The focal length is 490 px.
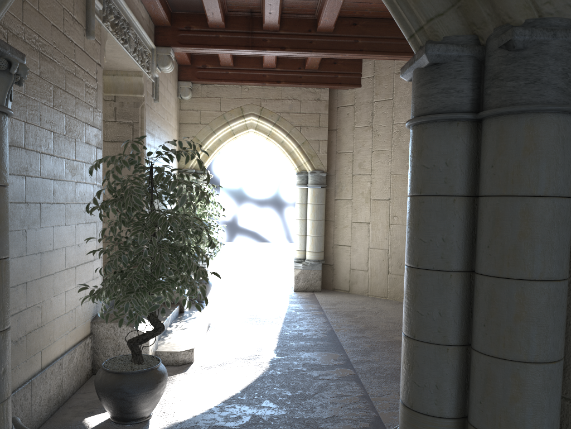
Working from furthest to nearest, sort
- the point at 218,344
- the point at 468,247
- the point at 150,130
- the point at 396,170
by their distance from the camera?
the point at 396,170
the point at 150,130
the point at 218,344
the point at 468,247

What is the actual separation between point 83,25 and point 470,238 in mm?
2953

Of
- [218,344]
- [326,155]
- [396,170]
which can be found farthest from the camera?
[326,155]

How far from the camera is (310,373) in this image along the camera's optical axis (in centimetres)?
369

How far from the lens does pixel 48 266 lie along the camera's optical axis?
2.82m

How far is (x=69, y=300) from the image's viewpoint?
3.15 metres

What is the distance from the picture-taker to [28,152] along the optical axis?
8.36 ft

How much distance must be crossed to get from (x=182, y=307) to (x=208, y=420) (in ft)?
7.87

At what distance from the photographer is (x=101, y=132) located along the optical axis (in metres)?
3.69

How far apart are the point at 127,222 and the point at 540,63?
2.27 meters

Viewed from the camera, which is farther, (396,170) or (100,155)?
(396,170)

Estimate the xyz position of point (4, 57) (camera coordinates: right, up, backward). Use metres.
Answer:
(-0.86, 0.55, -1.51)

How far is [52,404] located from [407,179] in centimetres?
502

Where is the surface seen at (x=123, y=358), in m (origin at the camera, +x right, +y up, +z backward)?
(-0.96, -0.71, -2.93)

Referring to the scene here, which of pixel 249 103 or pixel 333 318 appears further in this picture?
pixel 249 103

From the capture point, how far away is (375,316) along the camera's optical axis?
5.70 metres

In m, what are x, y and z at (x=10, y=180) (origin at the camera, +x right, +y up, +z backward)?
(-1.32, 0.28, -2.37)

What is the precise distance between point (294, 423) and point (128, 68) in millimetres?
3676

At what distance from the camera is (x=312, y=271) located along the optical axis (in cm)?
721

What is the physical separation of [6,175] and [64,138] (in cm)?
154

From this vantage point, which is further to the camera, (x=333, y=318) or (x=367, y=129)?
(x=367, y=129)

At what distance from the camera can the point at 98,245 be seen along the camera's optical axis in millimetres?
3669

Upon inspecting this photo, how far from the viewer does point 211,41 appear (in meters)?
5.39
